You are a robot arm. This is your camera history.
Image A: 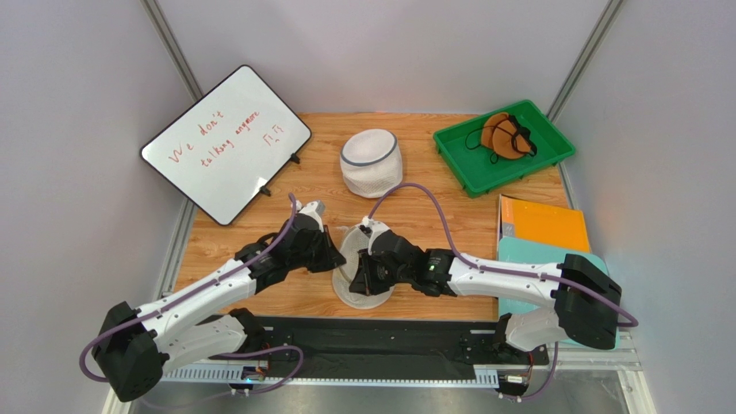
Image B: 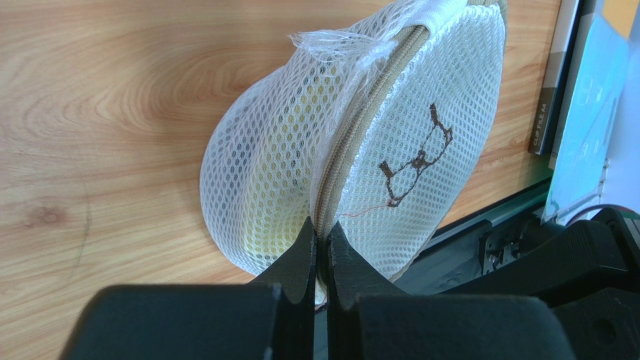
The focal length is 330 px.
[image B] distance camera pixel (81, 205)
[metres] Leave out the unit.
0.176

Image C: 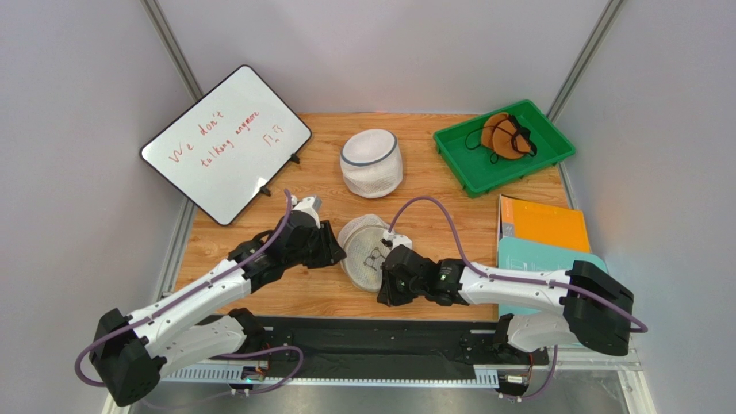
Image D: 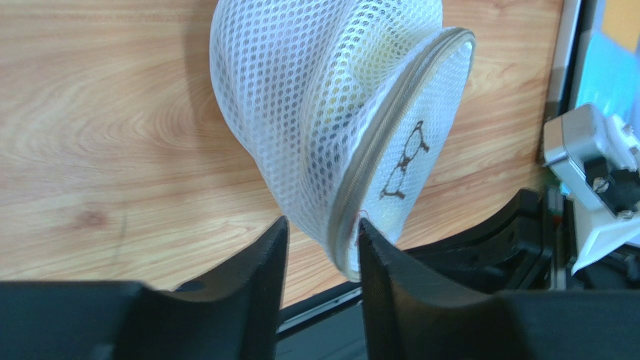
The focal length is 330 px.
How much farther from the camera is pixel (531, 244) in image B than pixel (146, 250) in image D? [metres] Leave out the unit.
0.220

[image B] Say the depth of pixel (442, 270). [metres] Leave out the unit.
0.385

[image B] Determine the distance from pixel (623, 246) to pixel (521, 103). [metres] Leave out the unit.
0.329

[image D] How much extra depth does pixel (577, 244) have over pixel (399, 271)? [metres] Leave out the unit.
0.082

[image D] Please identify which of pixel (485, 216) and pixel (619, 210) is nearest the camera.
pixel (619, 210)

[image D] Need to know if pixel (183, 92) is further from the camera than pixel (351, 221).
yes

